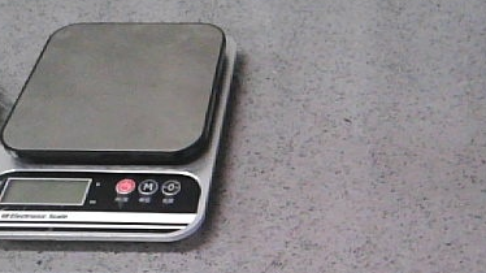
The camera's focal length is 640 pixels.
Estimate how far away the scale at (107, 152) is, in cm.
41.8
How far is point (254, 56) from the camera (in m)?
0.528
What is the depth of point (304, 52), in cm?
52.9
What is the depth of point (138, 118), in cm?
42.7
